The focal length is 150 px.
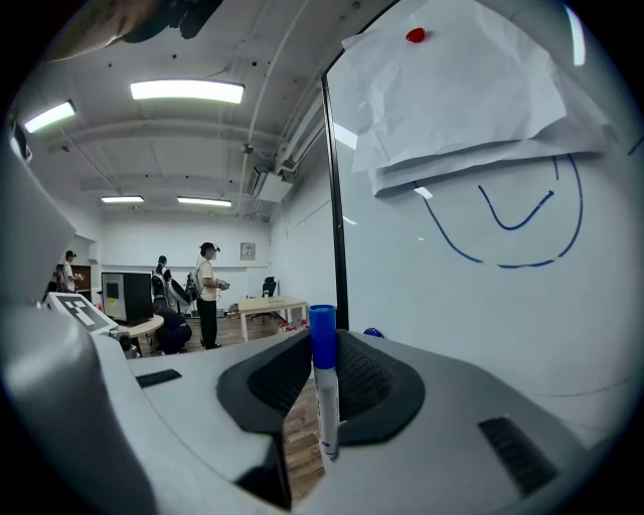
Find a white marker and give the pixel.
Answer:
(327, 407)

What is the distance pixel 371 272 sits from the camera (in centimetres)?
15.8

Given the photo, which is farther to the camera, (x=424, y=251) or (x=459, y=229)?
(x=424, y=251)

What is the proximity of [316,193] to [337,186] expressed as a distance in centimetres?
221.5

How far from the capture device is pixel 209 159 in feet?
7.490

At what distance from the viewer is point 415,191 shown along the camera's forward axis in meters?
0.116

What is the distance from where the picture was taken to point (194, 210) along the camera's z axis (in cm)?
357.5

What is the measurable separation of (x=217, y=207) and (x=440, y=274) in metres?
4.943

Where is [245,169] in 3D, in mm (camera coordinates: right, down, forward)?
(-1469, -1614, 2404)

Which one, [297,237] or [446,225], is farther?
[297,237]

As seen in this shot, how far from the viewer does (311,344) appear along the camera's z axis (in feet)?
0.317

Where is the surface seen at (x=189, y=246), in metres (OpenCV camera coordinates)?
(-3.792, -0.273, 3.457)

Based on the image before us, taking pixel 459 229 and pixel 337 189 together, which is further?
pixel 337 189

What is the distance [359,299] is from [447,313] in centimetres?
9.4

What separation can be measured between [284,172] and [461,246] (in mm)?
2973

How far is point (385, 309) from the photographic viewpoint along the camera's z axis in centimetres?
14.0

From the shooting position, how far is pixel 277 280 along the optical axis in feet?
13.234

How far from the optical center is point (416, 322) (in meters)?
0.113
